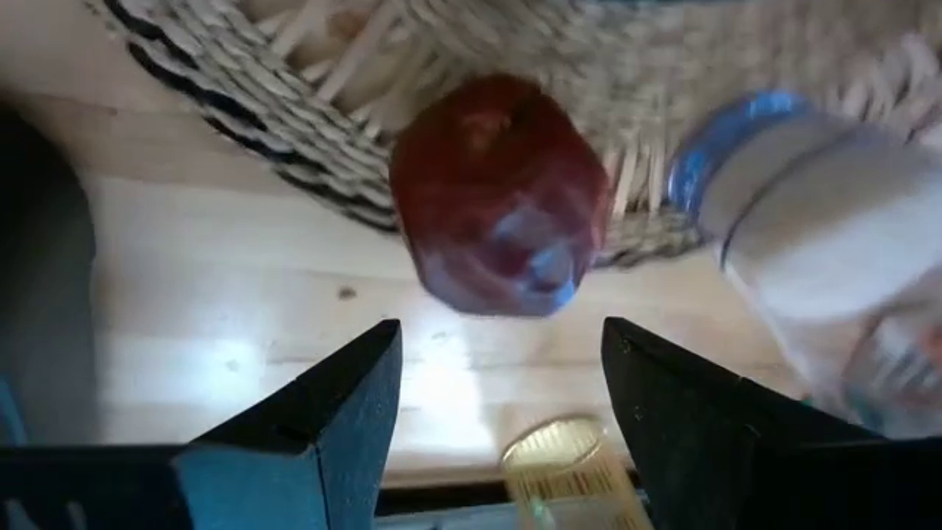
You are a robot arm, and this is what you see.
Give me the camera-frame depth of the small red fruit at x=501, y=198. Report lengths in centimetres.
11.8 cm
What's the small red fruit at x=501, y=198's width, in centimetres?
5.7 cm
